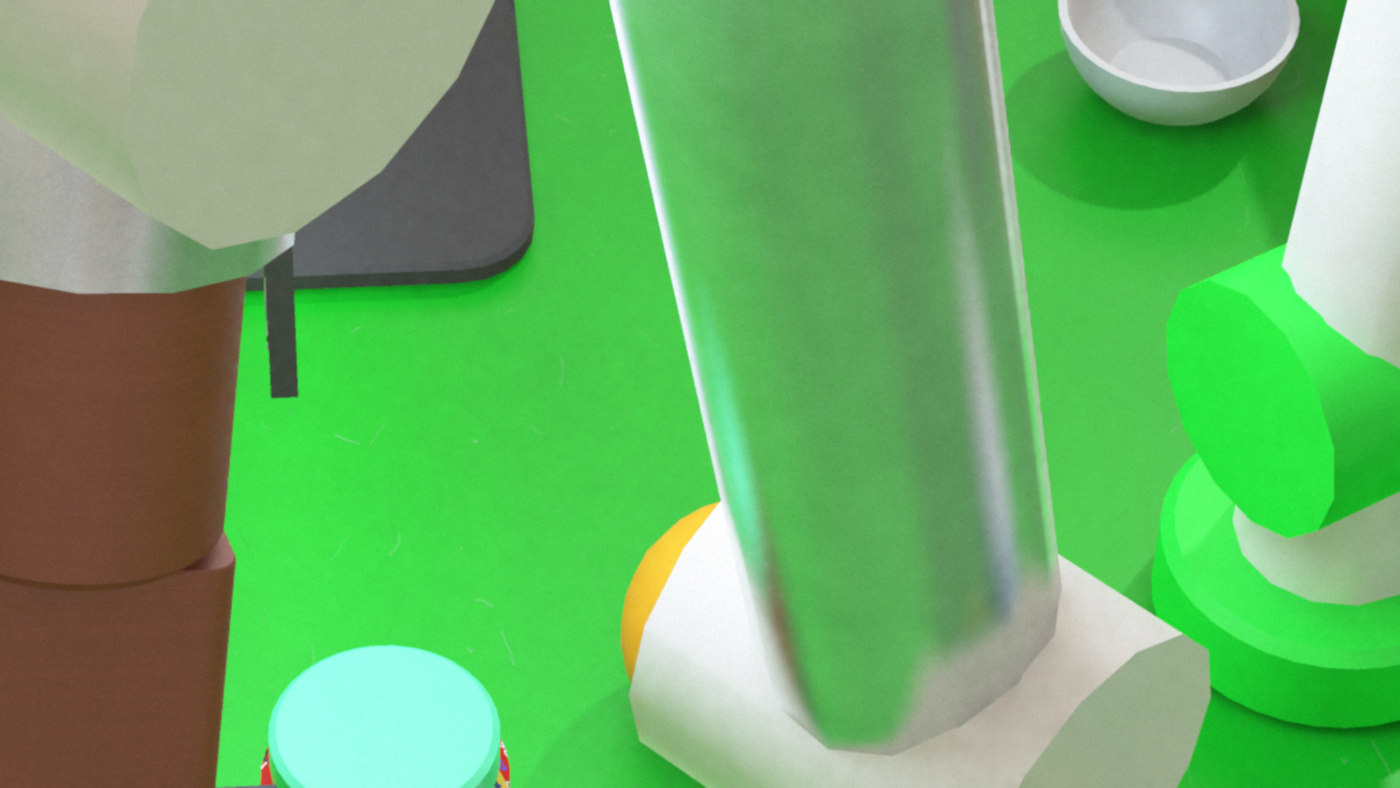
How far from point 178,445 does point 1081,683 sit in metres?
0.347

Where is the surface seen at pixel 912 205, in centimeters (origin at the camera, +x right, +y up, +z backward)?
(4.5, 4.0, -101.4)

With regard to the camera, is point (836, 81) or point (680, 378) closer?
point (836, 81)

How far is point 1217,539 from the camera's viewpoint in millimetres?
1466

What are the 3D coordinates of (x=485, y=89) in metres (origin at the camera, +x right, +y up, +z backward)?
(-0.073, 0.104, -1.637)

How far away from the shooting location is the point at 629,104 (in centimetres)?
164.9

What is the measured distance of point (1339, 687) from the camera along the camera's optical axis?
144.2cm

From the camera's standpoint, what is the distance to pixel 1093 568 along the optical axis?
1.504m

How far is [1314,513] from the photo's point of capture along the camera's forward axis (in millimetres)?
1389

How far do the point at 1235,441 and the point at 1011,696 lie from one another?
0.248 metres

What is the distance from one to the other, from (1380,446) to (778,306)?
383mm

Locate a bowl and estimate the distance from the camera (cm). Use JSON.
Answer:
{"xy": [1179, 53], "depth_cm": 167.0}

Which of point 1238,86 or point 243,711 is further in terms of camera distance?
point 1238,86

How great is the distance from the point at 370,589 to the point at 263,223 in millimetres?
622

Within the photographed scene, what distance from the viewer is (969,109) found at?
1009 mm

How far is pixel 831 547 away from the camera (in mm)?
1118

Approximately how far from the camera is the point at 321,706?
4.300 feet

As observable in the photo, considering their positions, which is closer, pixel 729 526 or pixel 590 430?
pixel 729 526
